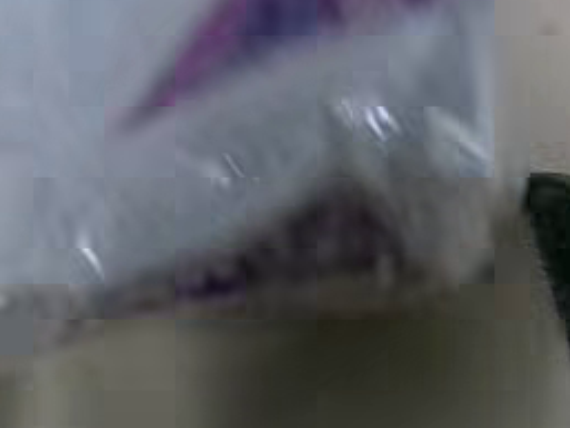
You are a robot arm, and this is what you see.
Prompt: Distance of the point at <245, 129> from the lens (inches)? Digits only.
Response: 2.8

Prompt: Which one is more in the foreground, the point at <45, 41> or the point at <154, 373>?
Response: point at <45, 41>

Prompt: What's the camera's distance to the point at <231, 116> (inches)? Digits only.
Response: 2.8

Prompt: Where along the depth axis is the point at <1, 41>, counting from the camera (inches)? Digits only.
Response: 2.7

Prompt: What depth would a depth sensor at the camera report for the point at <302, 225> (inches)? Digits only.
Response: 2.9

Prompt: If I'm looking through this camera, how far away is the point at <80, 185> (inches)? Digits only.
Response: 2.7

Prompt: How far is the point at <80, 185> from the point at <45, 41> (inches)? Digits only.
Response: 0.5

